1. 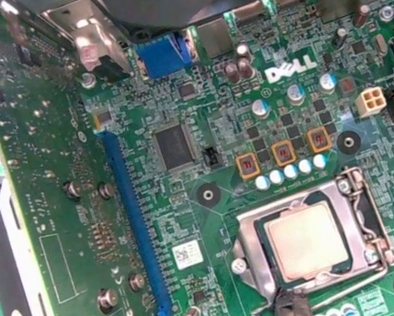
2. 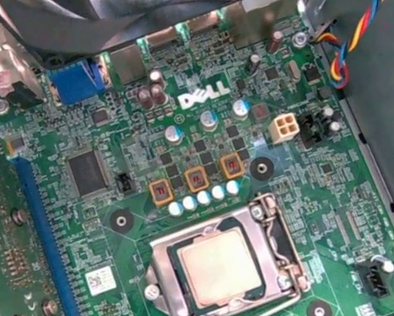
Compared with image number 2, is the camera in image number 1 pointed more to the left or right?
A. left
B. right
A
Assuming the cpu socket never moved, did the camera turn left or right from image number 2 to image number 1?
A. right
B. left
B
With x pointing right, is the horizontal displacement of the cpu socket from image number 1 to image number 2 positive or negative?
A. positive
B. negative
B
